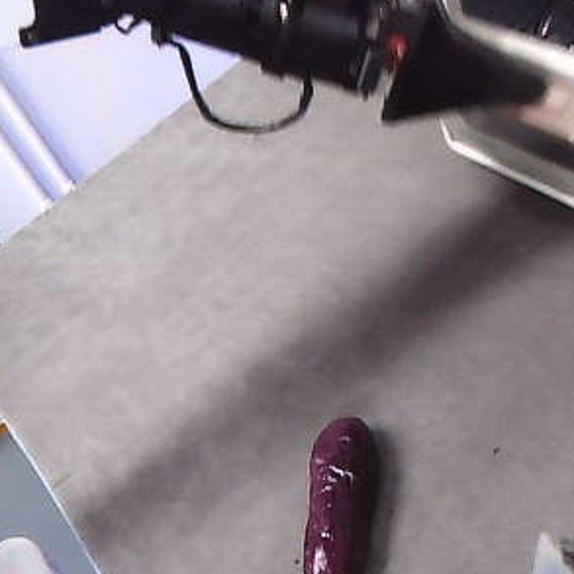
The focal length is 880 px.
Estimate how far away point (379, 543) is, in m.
0.55
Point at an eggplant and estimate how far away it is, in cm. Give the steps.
Pixel: (337, 518)
Edge pixels: (302, 548), (368, 554)
Apparent size = √((368 − 302)² + (554 − 548)²) = 66 px
Physical size ≈ 4.2 cm
Depth = focal length × physical size / apparent size = 880 × 4.2 / 66 = 56.0 cm
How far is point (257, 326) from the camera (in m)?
0.70
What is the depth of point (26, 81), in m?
1.46
